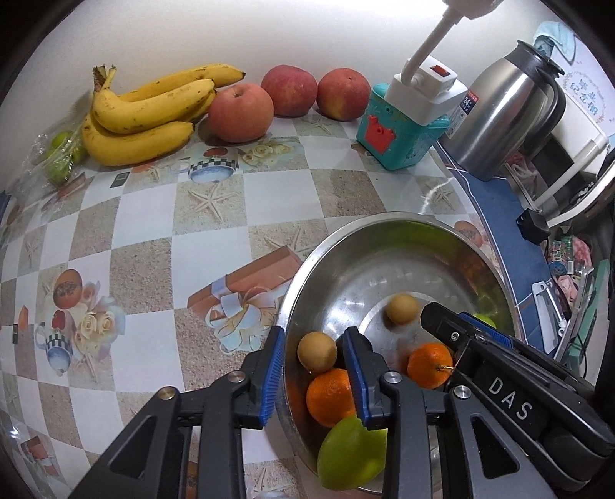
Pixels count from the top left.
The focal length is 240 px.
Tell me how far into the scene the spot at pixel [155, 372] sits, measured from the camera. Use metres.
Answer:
0.135 m
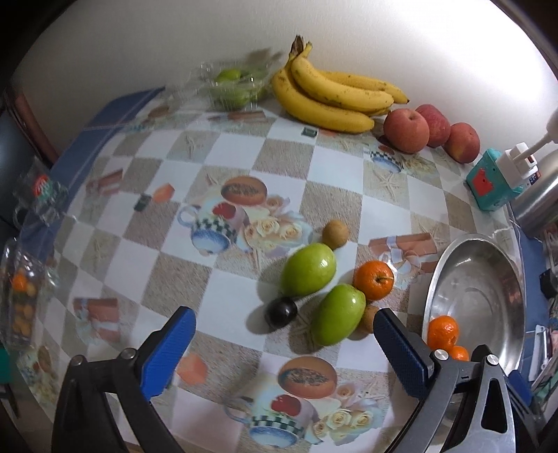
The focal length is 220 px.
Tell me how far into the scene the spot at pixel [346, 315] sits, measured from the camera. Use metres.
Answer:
0.154 m
